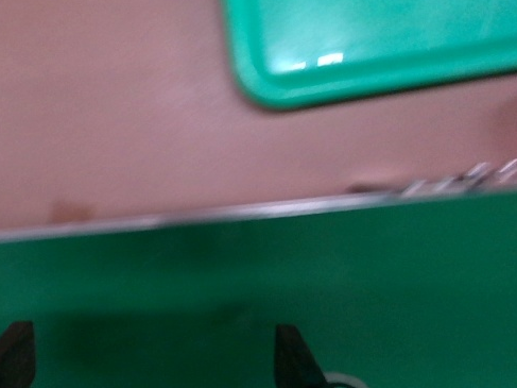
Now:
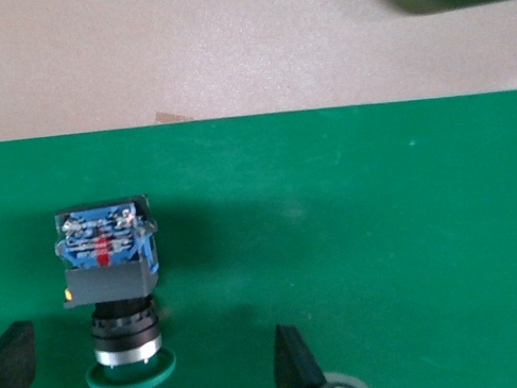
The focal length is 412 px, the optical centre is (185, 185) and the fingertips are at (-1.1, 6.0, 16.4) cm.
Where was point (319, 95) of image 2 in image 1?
[193, 187]
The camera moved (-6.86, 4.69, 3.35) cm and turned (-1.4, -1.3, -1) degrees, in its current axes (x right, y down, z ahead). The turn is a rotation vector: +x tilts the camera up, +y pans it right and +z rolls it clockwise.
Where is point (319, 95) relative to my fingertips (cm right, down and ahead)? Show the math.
Match in image 1: (193, 187)
Lens distortion: small
With the camera's turn undone = (193, 187) rotated by (1.4, 1.3, 1) degrees = (202, 177)
Parallax in x = 202 - 319 = -117 px
Pixels from centre = 202 - 185 = 17 px
Depth = (focal length * move right - pixels from centre * move ahead) / parallax = (412 * (-6.86) - 17 * 3.35) / (-117) = (-2826.32 - 56.95) / (-117) = -2883.27 / (-117) = 24.6 cm
Right of the camera = (x - centre x) * depth / focal length = (319 - 185) * 24.6 / 412 = 8.0 cm
Down from the camera = (y - centre y) * depth / focal length = (95 - 185) * 24.6 / 412 = -5.4 cm
Offset = (right, down, depth) - fingertips = (8.0, -5.4, 24.6) - (-1.1, 6.0, 16.4) = (9.1, -11.4, 8.2) cm
Between the fingers? no
